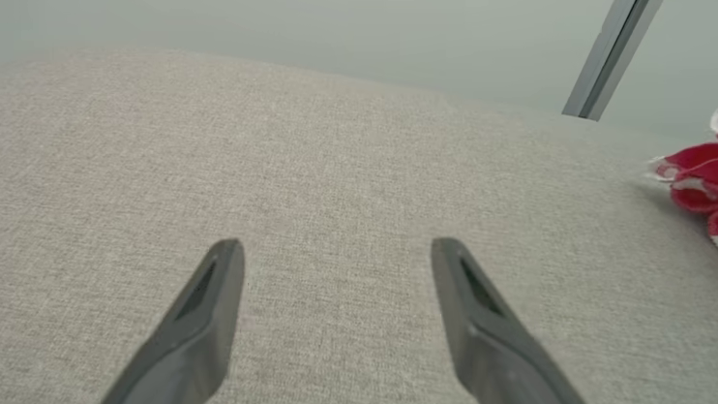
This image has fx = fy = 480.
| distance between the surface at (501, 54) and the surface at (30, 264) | 0.649 m |
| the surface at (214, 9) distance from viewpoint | 0.674 m |
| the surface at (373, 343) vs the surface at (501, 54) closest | The surface at (373, 343) |
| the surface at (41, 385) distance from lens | 0.159 m |
